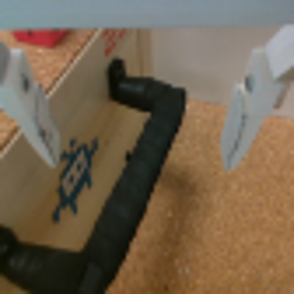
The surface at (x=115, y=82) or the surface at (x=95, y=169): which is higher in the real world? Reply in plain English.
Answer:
It's the surface at (x=115, y=82).
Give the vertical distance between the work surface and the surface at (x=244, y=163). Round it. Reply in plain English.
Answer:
It's 0 inches up.
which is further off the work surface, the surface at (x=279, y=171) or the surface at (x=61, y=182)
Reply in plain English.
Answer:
The surface at (x=61, y=182) is higher.
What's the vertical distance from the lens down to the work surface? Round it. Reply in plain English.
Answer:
It's 15 inches up.
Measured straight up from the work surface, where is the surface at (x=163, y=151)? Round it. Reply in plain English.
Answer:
Its height is 6 inches.
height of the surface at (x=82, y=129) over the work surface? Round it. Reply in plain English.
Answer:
Its height is 6 inches.
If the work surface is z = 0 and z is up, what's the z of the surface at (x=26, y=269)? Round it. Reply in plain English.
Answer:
It's 6 inches up.
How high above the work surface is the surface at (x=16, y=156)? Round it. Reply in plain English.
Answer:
Its height is 8 inches.
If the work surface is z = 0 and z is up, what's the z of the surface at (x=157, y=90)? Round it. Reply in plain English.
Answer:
It's 6 inches up.
